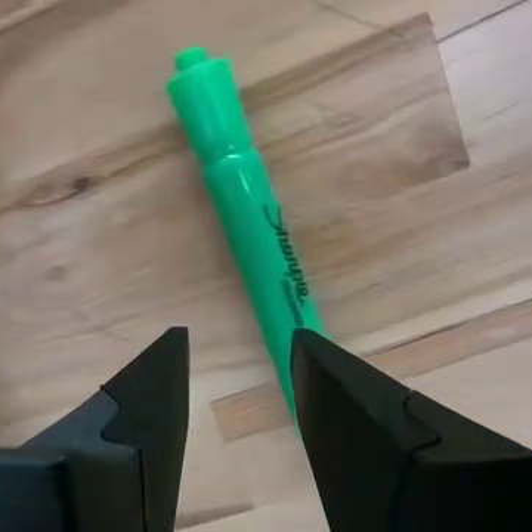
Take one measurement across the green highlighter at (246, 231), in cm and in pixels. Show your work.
Actual size ≈ 1.6 cm
Edge pixels: (226, 239), (282, 219)
Size in pixels = √((282 − 226)² + (239 − 219)²) = 59 px
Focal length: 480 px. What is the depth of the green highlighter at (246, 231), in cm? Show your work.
Depth = focal length × actual size / size in pixels = 480 × 1.6 / 59 = 13.0 cm
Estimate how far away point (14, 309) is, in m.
0.156
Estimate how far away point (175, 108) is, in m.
0.135
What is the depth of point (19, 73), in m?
0.137
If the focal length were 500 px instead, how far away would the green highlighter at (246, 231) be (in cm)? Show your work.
Depth = focal length × actual size / size in pixels = 500 × 1.6 / 59 = 13.6 cm
